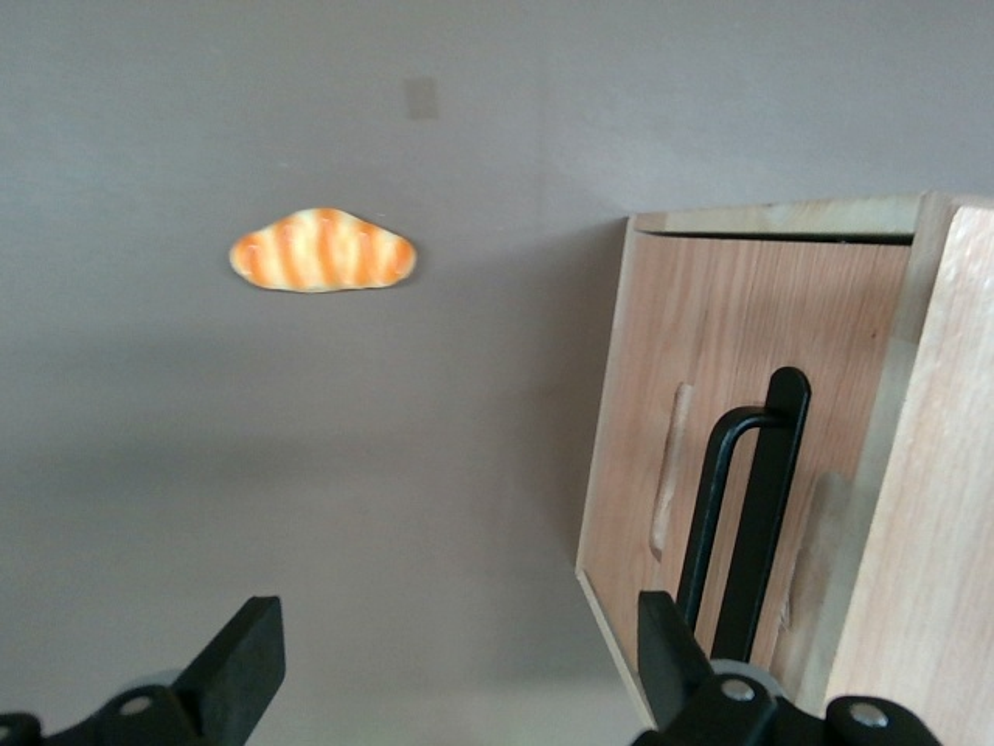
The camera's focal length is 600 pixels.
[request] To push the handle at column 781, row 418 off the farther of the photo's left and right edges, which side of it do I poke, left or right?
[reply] right
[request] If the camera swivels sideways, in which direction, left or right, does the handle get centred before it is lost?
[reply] right
